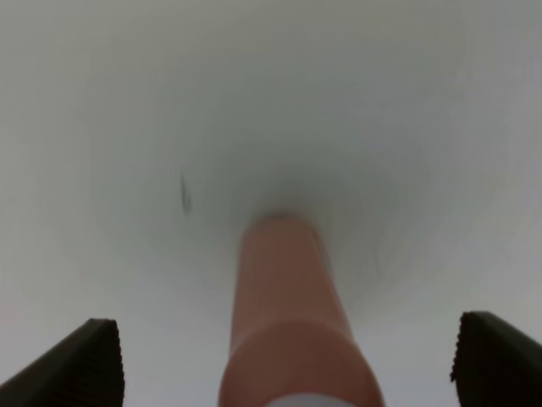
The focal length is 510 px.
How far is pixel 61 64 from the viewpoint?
0.17 meters

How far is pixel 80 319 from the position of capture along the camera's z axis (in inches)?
7.43

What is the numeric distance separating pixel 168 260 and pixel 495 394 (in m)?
0.12

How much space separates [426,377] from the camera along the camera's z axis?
0.20 metres

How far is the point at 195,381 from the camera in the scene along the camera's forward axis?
0.644ft

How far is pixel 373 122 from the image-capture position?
174 millimetres

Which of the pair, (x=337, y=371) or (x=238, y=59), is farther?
(x=238, y=59)

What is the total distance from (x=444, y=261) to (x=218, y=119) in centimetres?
9.5

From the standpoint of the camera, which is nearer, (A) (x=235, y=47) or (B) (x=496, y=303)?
(A) (x=235, y=47)

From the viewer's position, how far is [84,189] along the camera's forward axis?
0.580ft

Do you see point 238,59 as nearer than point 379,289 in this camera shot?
Yes

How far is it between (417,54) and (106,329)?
12.6 cm

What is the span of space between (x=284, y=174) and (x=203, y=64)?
45mm

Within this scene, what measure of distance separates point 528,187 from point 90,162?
15.2 centimetres

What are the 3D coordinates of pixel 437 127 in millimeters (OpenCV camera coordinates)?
(55, -27, 175)

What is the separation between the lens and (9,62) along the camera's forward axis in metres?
0.17

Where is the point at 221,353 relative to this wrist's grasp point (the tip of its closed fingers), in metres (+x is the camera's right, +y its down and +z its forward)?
(-0.024, 0.025, 0.070)

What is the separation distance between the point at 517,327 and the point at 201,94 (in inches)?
5.68

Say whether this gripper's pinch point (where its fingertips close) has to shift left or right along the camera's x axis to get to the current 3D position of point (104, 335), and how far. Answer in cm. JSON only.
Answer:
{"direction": "left", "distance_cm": 4.0}

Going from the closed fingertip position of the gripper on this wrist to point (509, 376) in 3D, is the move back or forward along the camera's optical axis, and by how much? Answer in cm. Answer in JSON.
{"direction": "back", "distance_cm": 2.5}

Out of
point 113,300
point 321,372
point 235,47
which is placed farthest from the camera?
point 113,300

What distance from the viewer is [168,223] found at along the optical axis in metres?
0.18

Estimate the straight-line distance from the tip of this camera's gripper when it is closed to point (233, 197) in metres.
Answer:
0.07

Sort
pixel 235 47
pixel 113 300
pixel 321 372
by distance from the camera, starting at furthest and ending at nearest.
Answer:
1. pixel 113 300
2. pixel 235 47
3. pixel 321 372

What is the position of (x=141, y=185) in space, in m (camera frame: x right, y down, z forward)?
(-0.046, -0.008, 0.177)

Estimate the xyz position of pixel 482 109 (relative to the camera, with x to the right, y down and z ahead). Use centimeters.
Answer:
(6.9, -3.3, 17.4)

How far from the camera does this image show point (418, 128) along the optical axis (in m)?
0.17
